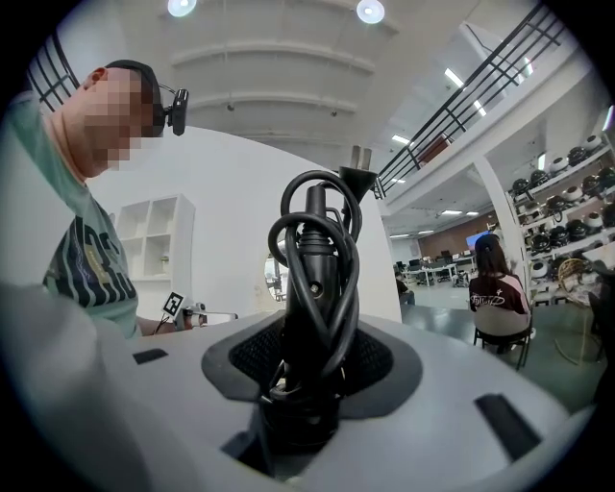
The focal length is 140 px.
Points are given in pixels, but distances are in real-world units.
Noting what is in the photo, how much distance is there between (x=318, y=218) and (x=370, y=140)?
19.953ft

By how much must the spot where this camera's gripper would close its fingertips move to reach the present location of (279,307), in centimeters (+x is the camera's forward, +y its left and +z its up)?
(99.2, 24.2, -46.8)

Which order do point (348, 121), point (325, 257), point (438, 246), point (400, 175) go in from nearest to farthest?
1. point (325, 257)
2. point (400, 175)
3. point (348, 121)
4. point (438, 246)

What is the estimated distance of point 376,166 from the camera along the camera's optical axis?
556.7cm

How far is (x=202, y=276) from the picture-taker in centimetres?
101.0

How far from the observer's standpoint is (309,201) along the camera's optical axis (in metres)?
0.103

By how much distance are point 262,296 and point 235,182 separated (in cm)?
110.9

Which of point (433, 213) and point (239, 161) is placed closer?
point (239, 161)

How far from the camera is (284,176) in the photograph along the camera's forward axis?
1434 millimetres

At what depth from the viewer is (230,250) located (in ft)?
3.678

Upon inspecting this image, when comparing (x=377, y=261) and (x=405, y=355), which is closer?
(x=405, y=355)

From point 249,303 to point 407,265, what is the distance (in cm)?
701.8

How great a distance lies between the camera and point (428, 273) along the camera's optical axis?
208.45 inches

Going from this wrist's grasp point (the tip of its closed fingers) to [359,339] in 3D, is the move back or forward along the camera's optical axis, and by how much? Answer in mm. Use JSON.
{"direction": "back", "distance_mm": 29}

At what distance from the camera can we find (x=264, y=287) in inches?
43.68

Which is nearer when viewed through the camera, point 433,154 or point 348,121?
point 433,154

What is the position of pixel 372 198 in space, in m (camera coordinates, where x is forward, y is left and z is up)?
(1.624, -0.745, 0.526)

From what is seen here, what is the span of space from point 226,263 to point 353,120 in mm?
5590

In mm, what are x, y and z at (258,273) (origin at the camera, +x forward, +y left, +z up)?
(1128, 415, -252)

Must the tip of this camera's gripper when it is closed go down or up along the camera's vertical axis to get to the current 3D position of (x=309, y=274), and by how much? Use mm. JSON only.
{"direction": "up", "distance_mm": 32}

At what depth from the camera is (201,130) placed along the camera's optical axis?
135.6cm

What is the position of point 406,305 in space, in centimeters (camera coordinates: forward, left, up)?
(330.6, -260.0, -169.0)

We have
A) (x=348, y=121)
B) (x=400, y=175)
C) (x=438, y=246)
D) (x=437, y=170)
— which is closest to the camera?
(x=437, y=170)

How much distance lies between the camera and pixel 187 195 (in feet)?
3.719

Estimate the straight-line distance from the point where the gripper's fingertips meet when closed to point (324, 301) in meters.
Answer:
0.027

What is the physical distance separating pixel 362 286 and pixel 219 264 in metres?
1.274

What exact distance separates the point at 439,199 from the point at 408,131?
279.9cm
